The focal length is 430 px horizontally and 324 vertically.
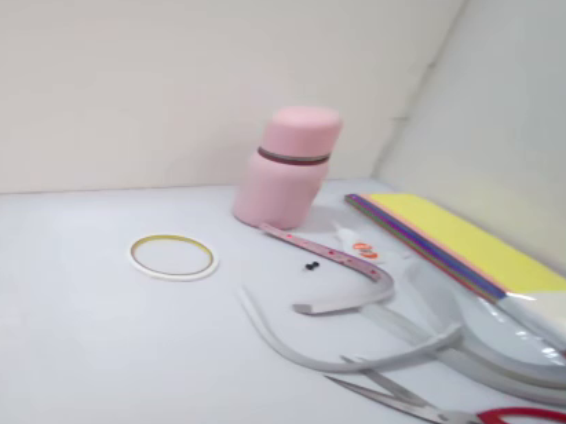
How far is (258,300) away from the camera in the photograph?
40.9 cm

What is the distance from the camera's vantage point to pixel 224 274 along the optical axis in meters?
0.43

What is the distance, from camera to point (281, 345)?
14.48 inches

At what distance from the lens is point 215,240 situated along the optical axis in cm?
48.0

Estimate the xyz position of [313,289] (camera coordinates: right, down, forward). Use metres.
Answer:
(0.025, 0.093, 0.446)

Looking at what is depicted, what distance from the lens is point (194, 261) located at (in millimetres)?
438

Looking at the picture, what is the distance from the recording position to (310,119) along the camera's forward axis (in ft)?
1.53

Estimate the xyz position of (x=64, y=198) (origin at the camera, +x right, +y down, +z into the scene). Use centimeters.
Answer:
(-25.3, -2.6, 49.5)

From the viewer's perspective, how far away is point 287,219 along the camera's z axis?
1.759ft

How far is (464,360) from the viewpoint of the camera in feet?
1.36

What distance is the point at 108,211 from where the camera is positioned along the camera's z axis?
1.592 feet

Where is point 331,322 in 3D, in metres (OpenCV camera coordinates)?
(0.036, 0.122, 0.409)
